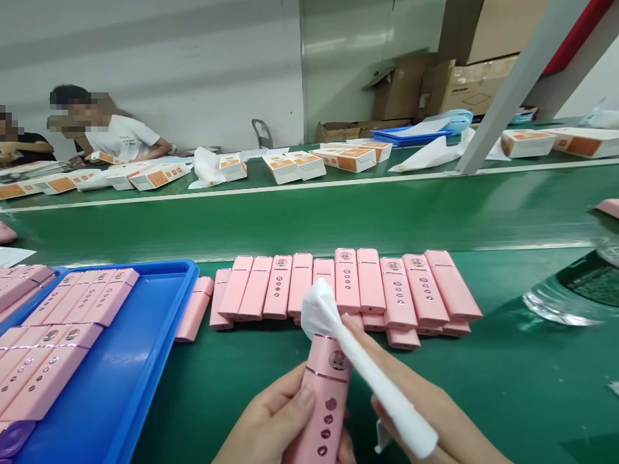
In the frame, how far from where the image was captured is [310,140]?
3.086m

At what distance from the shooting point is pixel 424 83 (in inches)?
91.22

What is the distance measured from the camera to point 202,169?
2.595ft

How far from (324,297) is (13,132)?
6.674 ft

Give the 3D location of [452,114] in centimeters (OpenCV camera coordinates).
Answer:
(67.6, -75.7, 125.1)

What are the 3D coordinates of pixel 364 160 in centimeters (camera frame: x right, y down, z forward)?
(17.4, -31.8, 79.9)

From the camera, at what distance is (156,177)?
75.5 cm

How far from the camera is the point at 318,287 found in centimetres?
21.5

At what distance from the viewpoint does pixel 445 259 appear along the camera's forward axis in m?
0.338

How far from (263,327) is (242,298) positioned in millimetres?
64

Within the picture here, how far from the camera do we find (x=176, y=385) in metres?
0.217

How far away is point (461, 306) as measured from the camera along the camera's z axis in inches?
10.91

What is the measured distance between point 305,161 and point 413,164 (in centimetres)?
33.7

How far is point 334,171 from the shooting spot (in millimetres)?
869

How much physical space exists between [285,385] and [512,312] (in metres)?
0.324

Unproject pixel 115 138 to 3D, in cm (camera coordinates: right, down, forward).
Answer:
(-136.4, -88.0, 134.1)
